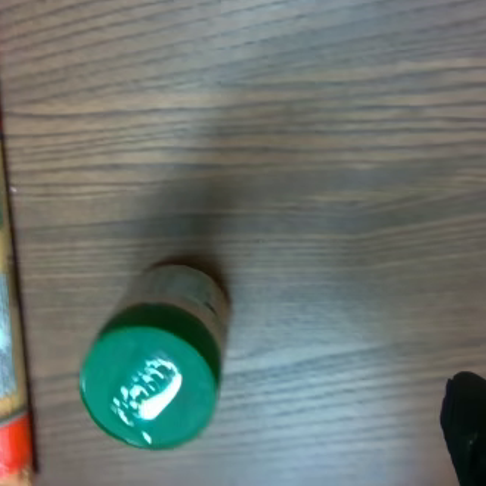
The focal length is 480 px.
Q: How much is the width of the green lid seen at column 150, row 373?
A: Just about 6.0 centimetres.
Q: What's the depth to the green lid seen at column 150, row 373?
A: Roughly 20.8 centimetres.
